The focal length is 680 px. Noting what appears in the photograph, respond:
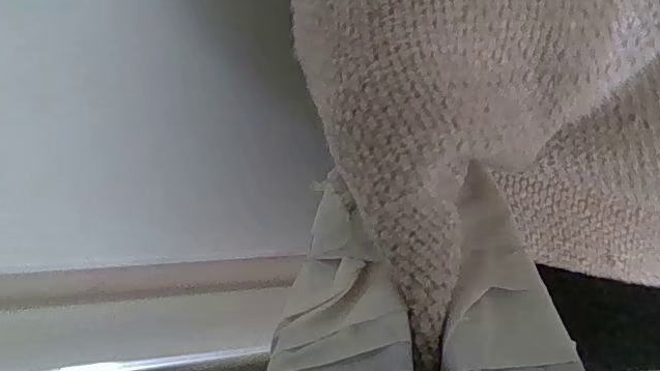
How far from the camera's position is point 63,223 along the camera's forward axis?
0.619ft

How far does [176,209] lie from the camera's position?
203 millimetres

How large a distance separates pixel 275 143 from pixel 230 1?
0.046m

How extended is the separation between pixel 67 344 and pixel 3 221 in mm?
38

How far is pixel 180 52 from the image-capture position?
0.202 m

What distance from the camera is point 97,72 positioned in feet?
0.630

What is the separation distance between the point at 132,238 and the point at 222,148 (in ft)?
0.125

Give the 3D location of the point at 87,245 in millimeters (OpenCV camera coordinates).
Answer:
(-68, 17, 192)

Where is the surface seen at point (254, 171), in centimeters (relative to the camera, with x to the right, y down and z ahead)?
(-2.4, -0.4, 21.3)

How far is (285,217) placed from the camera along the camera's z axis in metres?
0.218

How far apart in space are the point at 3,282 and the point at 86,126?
47 millimetres

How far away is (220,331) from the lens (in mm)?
208

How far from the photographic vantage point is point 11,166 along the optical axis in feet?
0.599

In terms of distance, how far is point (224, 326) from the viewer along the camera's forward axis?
209 millimetres

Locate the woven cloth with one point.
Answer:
(609,6)
